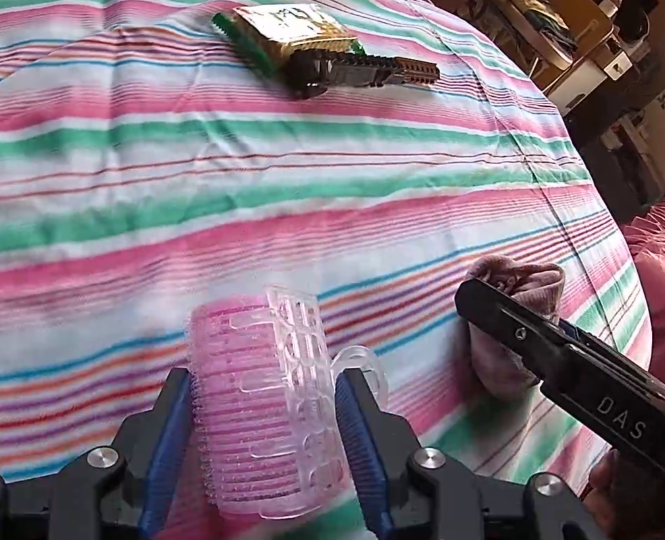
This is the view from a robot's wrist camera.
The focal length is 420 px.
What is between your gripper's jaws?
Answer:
A pink, bristly roller with a clear plastic clip is between my jaws.
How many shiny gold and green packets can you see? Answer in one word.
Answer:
One
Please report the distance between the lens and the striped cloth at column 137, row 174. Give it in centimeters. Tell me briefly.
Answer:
Somewhere near 15.1 centimeters.
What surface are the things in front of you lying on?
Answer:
They are lying on a cloth with pink, green, white and blue stripes.
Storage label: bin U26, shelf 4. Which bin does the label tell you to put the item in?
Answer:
The label says to put it in bin U26.
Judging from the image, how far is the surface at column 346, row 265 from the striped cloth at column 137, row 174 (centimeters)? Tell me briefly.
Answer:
The distance is about 9.7 centimeters.
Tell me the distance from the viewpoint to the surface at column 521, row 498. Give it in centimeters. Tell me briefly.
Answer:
The depth is 7.5 centimeters.
